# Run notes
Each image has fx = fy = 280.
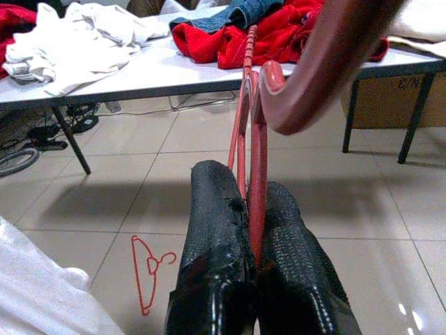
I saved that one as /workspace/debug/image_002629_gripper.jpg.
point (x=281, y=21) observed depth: 456 mm
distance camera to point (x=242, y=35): 459 mm
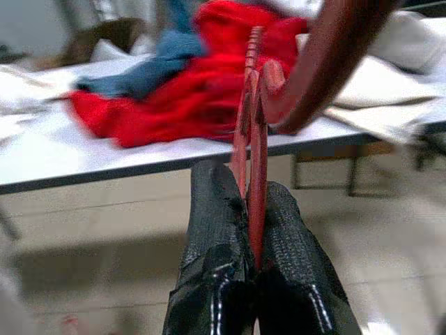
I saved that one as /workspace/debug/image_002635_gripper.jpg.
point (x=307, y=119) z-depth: 54 mm
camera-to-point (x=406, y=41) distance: 432 mm
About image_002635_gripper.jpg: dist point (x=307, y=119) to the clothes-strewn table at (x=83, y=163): 372 mm
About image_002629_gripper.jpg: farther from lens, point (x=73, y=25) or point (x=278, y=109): Point (x=73, y=25)
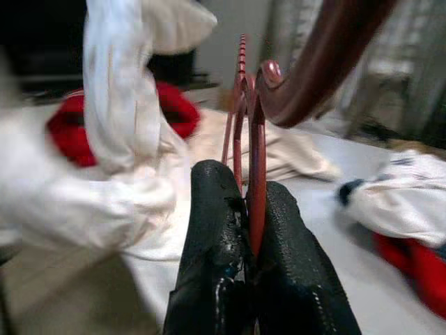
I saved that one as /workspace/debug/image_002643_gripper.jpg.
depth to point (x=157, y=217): 316 mm
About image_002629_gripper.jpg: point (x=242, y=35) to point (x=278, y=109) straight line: 448 mm
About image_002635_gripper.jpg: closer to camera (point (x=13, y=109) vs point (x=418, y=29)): Point (x=418, y=29)
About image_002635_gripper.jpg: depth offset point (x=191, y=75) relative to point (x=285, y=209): 317 mm
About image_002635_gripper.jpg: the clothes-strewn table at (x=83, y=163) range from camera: 368 mm
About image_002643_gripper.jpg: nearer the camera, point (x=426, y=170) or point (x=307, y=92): Point (x=307, y=92)
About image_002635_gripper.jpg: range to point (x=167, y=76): 379 mm
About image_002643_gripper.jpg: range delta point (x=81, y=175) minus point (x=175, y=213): 168 mm
